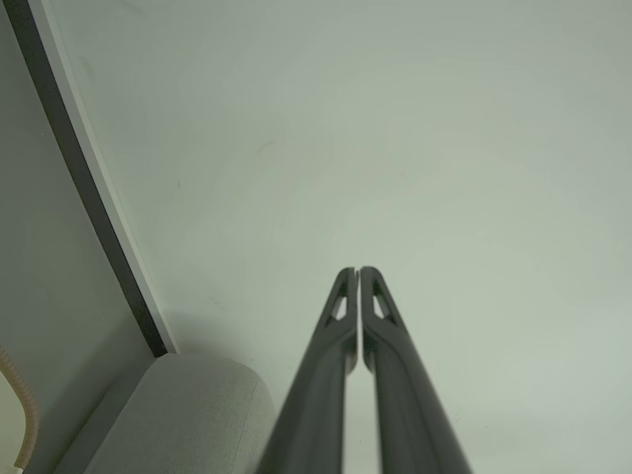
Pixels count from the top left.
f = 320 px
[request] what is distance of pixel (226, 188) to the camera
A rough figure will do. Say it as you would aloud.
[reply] sixty-three centimetres
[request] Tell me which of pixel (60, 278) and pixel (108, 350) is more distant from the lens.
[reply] pixel (108, 350)
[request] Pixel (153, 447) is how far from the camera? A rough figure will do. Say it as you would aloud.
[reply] fifty-three centimetres
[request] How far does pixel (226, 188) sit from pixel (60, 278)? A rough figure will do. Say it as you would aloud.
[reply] thirty-four centimetres
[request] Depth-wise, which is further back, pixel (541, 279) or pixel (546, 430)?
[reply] pixel (546, 430)
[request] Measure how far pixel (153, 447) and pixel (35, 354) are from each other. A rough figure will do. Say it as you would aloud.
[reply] twenty-five centimetres
